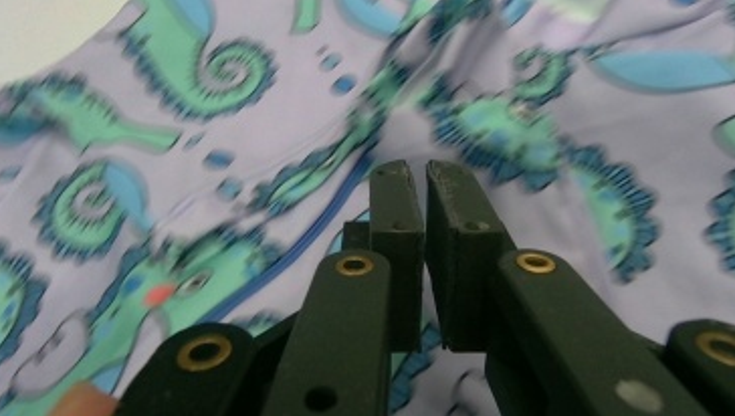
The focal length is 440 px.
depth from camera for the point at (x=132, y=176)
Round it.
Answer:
0.14 metres
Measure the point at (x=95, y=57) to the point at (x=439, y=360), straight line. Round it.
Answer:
0.16 metres
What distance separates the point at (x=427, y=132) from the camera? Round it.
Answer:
0.13 metres
